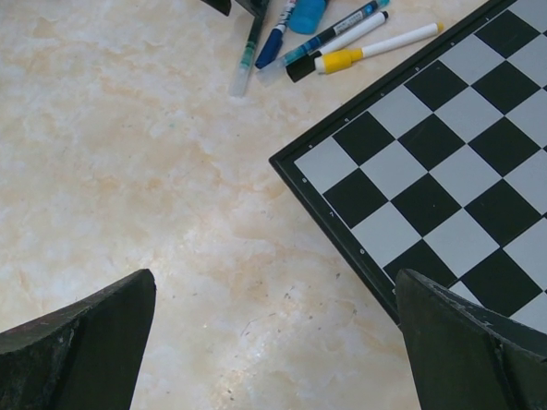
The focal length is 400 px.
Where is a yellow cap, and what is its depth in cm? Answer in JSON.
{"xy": [338, 60], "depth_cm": 34.9}
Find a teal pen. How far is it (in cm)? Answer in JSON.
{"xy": [273, 71], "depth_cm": 37.1}
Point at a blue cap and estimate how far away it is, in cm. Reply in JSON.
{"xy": [303, 22], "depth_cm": 36.7}
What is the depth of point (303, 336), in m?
0.293
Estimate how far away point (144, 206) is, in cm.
35.3
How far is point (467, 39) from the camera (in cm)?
31.9
